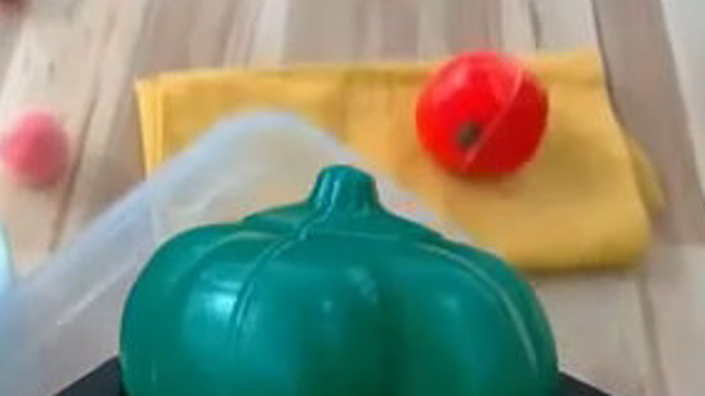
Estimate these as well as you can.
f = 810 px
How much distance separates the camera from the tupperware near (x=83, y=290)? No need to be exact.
around 265 mm
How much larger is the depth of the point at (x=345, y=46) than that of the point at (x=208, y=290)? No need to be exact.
around 369 mm
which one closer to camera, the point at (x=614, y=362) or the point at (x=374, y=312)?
the point at (x=374, y=312)
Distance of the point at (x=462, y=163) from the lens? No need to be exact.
around 382 mm
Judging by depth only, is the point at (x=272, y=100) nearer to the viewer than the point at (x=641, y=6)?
yes
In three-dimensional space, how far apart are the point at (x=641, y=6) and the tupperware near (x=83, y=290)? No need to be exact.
around 386 mm
